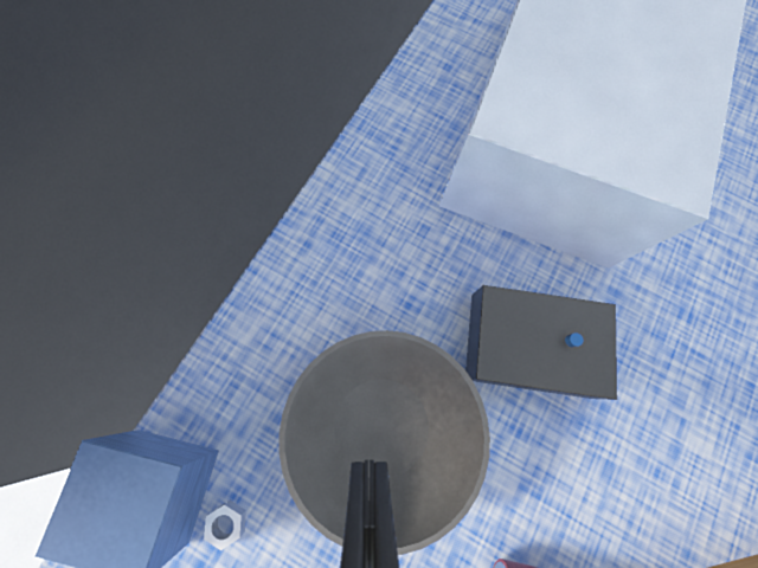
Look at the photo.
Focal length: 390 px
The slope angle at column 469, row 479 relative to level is 80°.
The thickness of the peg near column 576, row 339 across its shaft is 0.3 inches.
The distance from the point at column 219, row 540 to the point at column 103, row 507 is 2.5 inches.
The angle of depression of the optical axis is 75°.
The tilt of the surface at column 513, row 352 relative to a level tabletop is 0°.
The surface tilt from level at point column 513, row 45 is 0°.
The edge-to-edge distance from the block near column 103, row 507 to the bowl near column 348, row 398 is 1.8 inches.
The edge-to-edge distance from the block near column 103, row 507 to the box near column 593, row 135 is 8.4 inches.
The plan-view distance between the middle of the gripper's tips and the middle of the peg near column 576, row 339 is 5.3 inches.
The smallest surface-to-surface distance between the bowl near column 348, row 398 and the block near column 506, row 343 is 0.4 inches.
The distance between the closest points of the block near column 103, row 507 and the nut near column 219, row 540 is 0.3 inches.
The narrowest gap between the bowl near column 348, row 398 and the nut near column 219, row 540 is 1.8 inches.
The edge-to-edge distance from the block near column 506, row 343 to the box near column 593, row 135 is 1.4 inches.
